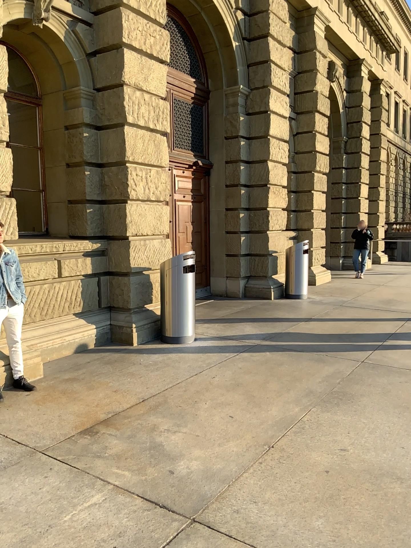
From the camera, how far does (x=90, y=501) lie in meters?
2.73

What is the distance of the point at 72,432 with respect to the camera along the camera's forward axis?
3592 mm

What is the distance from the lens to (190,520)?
8.38 ft

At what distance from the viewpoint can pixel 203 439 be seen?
11.5 ft

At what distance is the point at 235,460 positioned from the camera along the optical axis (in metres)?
3.18

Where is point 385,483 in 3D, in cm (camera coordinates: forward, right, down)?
(291, 116, 138)

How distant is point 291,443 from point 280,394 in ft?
3.04

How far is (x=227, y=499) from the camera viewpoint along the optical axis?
2.75 m

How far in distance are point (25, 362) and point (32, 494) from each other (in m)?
2.17

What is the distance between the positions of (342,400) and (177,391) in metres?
1.56

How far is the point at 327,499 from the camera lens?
2.76m

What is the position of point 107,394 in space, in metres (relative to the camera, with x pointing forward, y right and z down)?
(4.44, -0.95, 1.23)

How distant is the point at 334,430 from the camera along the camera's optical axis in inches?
141

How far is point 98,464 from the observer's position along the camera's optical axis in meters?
3.13

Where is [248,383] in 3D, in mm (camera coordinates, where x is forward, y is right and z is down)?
(4633, 445, 1175)
